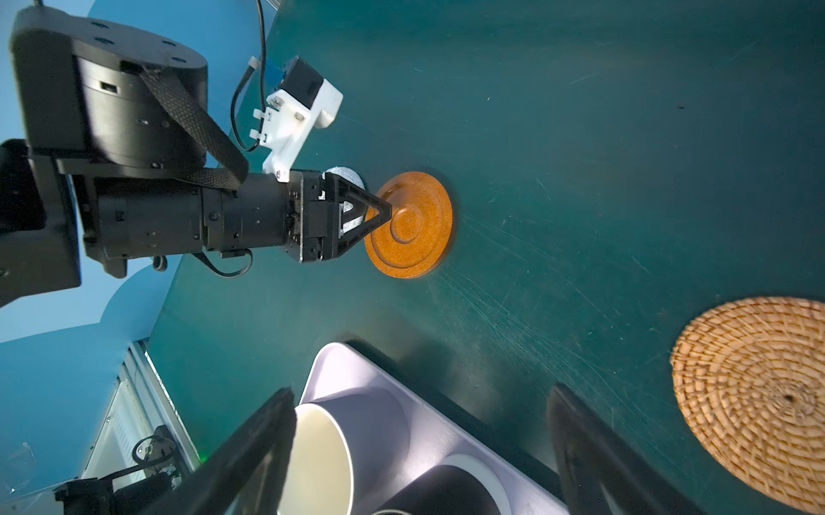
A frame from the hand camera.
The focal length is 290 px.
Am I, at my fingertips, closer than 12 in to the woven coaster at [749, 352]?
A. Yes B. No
A
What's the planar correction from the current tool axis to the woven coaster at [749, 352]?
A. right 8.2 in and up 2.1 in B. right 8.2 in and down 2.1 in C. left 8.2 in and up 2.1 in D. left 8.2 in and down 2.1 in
B
